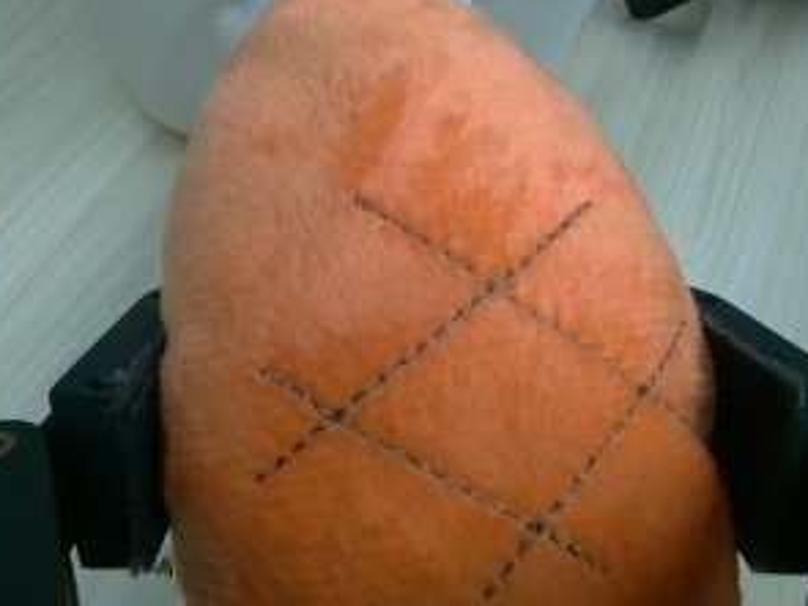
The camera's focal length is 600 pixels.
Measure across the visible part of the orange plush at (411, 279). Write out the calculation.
True size ≈ 6.5 cm
Edges: (165, 279), (680, 279)
Apparent size = 680 - 165 = 515 px
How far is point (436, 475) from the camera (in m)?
0.062
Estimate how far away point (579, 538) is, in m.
0.063
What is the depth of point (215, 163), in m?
0.073
